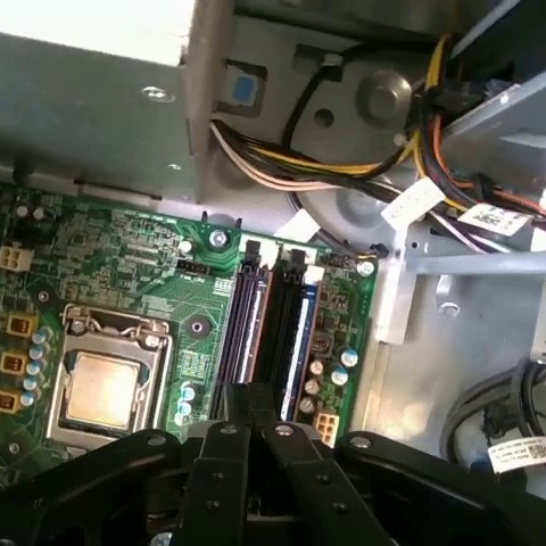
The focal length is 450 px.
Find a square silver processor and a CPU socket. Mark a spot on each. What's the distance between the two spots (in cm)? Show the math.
Square silver processor: at (101, 386), depth ≈ 21.1 cm
CPU socket: at (116, 353), depth ≈ 21.1 cm
Offset in the image plane ≈ 1.7 cm
Depth offset = 21.1 - 21.1 = 0.0 cm
Distance = √(offset in the image plane² + depth offset²) = √(1.7² + 0.0²) = 1.7 cm
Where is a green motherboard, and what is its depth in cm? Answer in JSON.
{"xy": [68, 323], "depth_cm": 21.3}
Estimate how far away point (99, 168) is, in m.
0.181
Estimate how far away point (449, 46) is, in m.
0.187
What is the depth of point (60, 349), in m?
0.212
